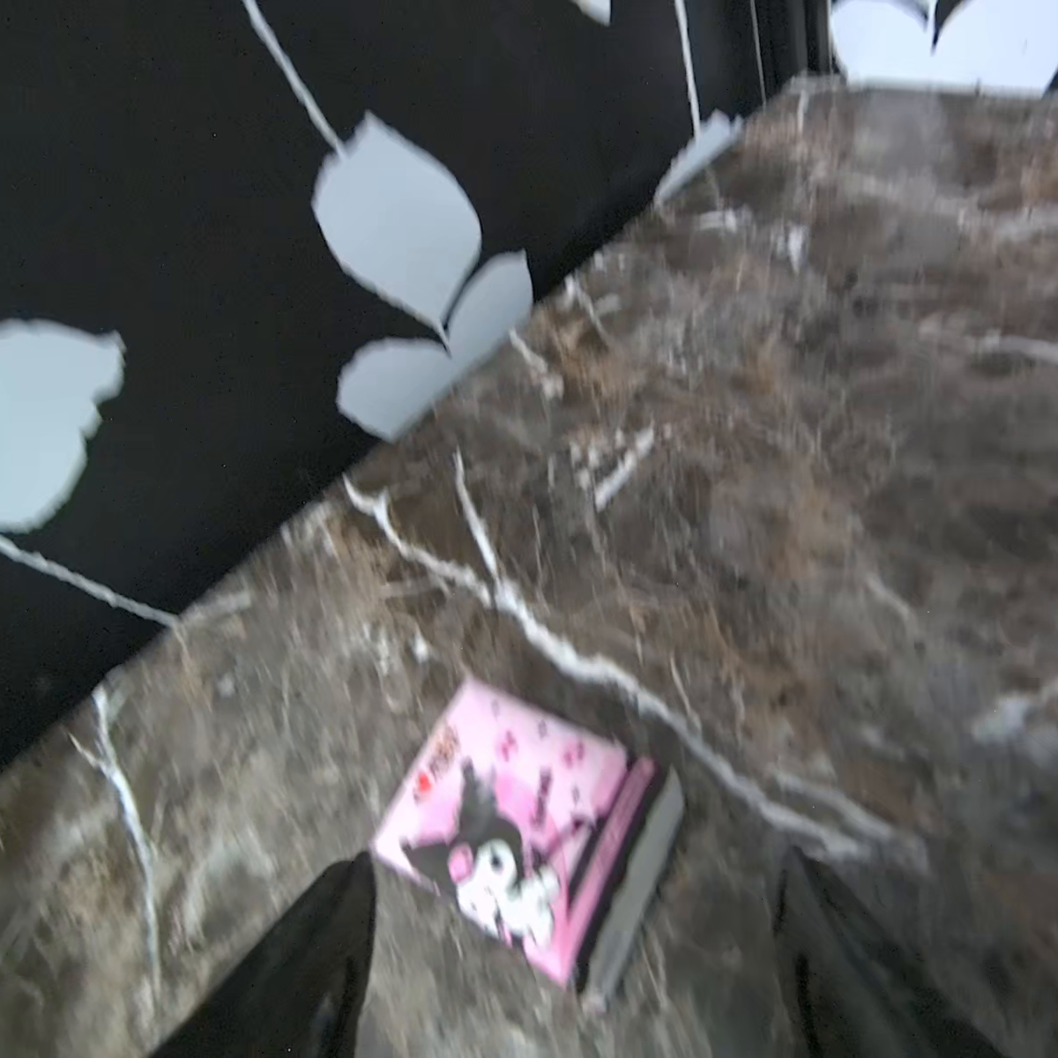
Operator: Need to know how long the pink cartoon pack is before moving on. Give it in centimeters.
Robot: 7.4
